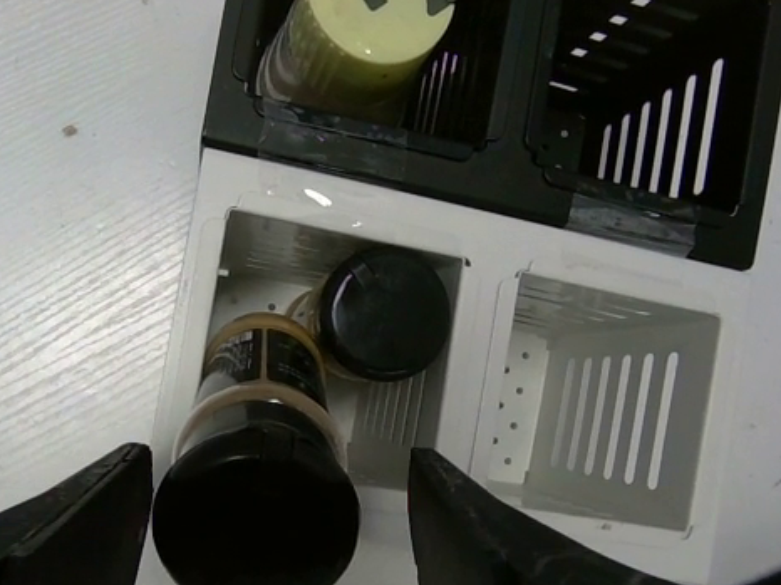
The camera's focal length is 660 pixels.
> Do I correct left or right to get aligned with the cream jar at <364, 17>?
right
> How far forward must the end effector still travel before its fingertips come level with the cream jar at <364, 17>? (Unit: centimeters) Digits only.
12.7
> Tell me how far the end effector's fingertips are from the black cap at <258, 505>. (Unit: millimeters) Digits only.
27
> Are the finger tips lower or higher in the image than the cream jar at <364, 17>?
lower
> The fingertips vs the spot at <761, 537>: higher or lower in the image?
higher
